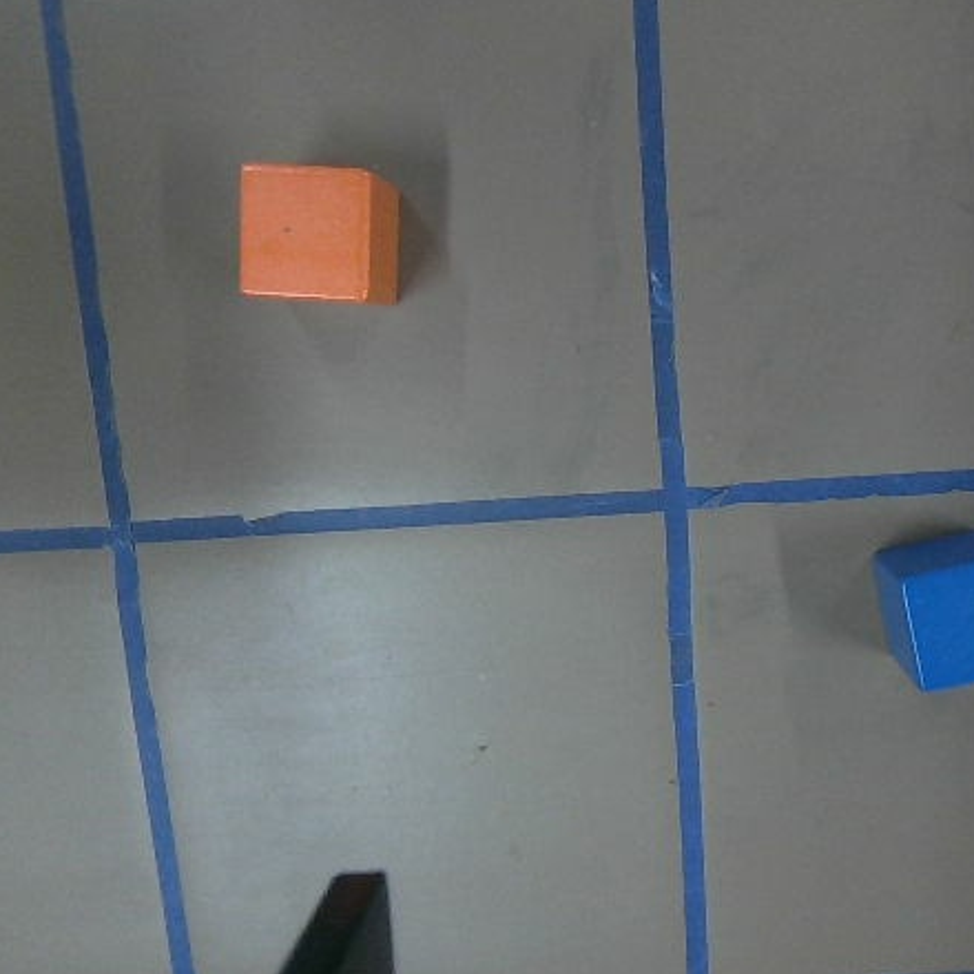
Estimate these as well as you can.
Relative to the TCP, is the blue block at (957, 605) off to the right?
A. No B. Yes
B. Yes
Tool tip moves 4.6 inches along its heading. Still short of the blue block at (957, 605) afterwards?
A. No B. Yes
B. Yes
